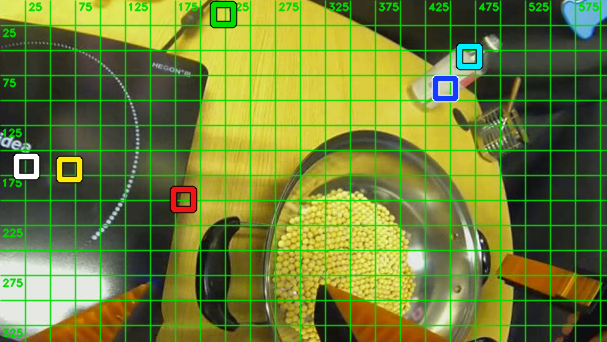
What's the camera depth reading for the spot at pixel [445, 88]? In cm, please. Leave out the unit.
44.1
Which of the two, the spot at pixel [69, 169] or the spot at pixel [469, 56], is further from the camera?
spot at pixel [469, 56]
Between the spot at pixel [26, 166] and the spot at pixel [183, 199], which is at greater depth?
spot at pixel [183, 199]
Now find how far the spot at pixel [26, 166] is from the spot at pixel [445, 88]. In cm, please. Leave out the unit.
52.0
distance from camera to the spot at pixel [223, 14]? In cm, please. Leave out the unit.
37.1
